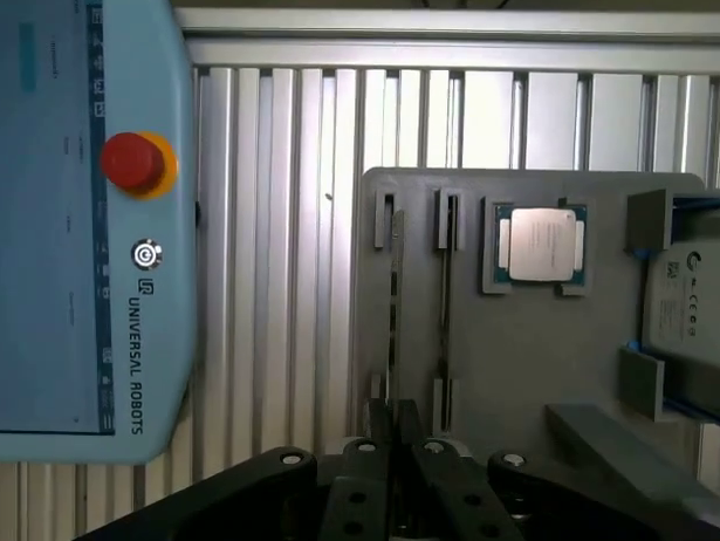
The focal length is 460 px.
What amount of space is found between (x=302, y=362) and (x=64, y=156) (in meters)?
0.186

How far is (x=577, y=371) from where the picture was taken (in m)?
0.283

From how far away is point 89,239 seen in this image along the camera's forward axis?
0.856 ft

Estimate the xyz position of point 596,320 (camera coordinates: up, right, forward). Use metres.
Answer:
(-0.030, 0.144, 0.281)

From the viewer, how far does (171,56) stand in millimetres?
252

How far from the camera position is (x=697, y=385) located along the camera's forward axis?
0.756ft

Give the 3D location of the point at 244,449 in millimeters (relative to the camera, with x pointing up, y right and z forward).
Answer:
(-118, -76, 301)

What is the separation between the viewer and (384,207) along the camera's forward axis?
27.6 cm

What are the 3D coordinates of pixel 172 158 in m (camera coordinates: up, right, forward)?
(0.062, -0.104, 0.253)

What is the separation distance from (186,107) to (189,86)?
0.49 inches

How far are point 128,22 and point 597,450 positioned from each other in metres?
0.329

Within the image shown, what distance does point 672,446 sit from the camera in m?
0.283

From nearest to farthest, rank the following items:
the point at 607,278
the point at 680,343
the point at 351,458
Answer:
the point at 351,458 < the point at 680,343 < the point at 607,278

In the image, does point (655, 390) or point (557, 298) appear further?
point (557, 298)

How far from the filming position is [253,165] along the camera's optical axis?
11.64 inches

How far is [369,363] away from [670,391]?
168mm

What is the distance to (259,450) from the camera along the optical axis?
301 millimetres

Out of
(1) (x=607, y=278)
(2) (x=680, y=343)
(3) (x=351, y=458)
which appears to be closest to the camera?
(3) (x=351, y=458)

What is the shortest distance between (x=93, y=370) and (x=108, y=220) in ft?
0.290

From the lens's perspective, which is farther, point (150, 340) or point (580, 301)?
point (580, 301)

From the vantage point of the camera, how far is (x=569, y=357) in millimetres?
282
